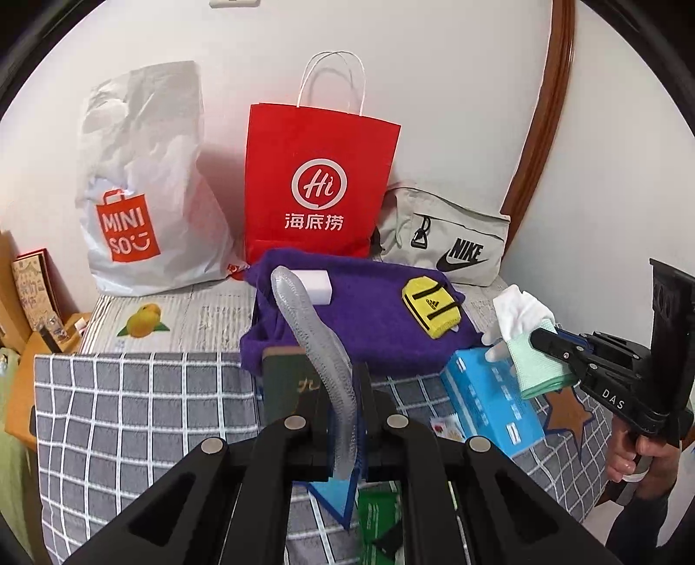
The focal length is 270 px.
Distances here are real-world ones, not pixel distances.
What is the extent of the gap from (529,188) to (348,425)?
82.9 cm

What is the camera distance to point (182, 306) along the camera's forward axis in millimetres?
345

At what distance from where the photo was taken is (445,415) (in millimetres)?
303

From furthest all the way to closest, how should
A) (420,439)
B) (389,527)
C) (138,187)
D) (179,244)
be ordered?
(179,244) > (138,187) > (389,527) > (420,439)

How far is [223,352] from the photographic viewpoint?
29.1 cm

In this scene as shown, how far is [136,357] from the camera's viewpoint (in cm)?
24.1

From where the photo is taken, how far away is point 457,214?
19.03 inches

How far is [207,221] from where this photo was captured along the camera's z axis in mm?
328

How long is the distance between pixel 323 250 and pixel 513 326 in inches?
13.29

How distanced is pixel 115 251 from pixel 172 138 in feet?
0.553

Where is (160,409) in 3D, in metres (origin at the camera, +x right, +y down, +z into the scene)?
(-0.199, 0.117, 0.224)

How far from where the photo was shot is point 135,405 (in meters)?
0.214

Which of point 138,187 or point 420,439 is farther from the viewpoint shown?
point 138,187

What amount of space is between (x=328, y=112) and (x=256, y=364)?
1.115 feet

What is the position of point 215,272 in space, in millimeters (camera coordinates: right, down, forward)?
(-196, -45, 377)

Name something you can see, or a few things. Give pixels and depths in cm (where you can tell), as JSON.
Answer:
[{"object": "purple towel", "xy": [373, 313], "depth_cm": 41.3}, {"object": "white sponge block", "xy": [314, 287], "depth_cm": 38.3}, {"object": "Miniso bag", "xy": [143, 196], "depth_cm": 22.5}, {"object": "blue tissue pack", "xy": [491, 399], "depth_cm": 26.5}, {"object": "clear bubble-wrap sheet", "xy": [313, 343]}, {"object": "red paper bag", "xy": [319, 183], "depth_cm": 37.6}]

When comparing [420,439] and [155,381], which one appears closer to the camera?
[420,439]

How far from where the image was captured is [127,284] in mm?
309
